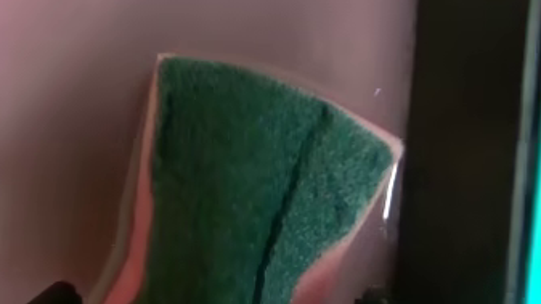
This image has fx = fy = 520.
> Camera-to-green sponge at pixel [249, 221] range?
9.2 centimeters.
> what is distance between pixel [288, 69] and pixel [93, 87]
4.7 centimeters.
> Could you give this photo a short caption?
Close-up of a creased scouring sponge
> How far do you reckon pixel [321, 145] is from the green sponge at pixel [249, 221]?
1.8 centimeters.
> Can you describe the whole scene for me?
A green and pink scouring sponge with a dark crease lies on a smooth, dull pinkish-grey surface. A dark strip runs down the right side with a bit of bright cyan at the very edge, and small dark shapes show along the bottom. The picture is rather blurry.
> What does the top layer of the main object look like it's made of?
Rough, fibrous scouring material
